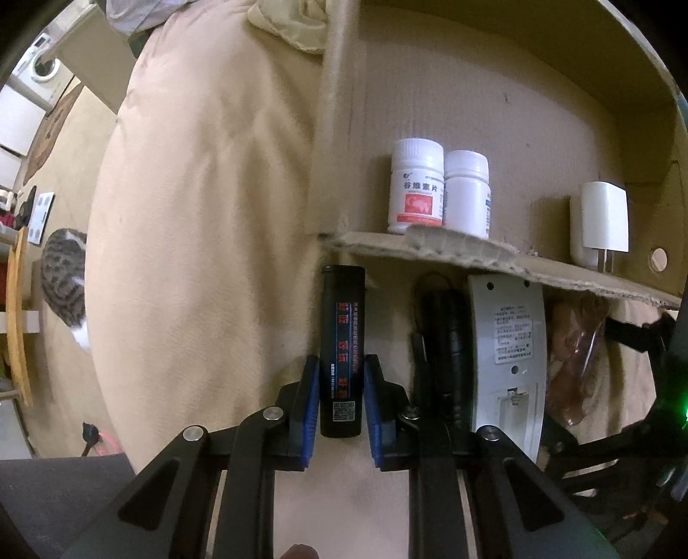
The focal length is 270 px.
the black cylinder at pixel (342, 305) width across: 2 cm
